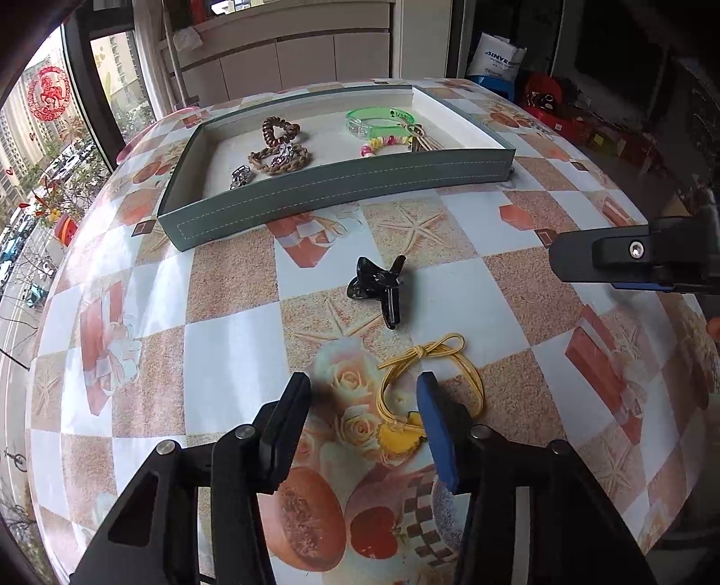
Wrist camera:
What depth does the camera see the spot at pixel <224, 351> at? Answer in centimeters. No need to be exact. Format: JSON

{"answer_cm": 14}

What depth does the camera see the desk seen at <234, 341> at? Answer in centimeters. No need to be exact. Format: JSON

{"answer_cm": 14}

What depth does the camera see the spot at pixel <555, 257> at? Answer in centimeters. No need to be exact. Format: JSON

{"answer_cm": 9}

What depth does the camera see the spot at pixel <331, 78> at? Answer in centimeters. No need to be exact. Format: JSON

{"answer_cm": 109}

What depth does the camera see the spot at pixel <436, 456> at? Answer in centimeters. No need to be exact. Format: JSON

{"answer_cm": 8}

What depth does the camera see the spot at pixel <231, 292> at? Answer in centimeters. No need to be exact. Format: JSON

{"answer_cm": 16}

